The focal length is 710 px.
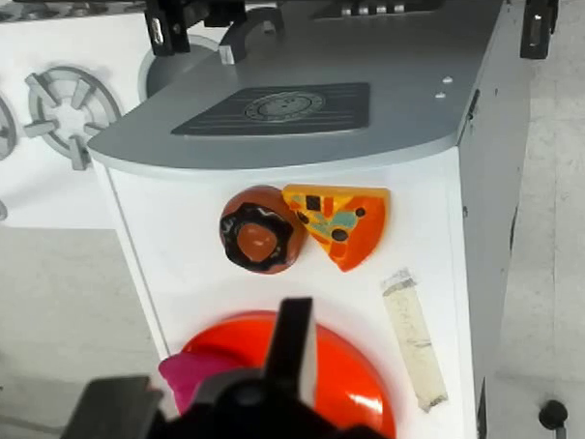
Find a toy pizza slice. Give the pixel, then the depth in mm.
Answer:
(345,226), 453 mm

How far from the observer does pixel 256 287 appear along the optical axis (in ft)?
1.727

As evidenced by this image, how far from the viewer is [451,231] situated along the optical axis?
1.455 ft

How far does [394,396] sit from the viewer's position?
1.739 ft

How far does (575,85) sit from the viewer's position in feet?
3.791

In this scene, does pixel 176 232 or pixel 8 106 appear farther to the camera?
pixel 8 106

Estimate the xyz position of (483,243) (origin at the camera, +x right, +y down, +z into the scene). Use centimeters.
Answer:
(14.6, 1.8, 52.8)

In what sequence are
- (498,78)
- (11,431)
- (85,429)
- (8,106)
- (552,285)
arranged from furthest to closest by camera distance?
(11,431) → (552,285) → (8,106) → (498,78) → (85,429)

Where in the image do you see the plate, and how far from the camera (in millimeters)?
[354,380], 530 millimeters

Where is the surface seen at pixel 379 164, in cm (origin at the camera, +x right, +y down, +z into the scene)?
(4.9, -3.1, 39.8)

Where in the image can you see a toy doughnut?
[260, 229]

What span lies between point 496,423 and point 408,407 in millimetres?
1159

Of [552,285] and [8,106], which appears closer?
[8,106]

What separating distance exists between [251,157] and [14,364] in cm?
178.3

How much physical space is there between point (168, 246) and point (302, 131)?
0.152 m

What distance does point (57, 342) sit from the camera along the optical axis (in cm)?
190.4

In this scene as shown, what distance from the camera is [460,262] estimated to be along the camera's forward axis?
17.81 inches

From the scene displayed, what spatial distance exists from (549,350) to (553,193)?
368mm

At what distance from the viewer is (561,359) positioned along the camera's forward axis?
1.428 meters

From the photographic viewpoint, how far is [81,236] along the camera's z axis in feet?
5.562
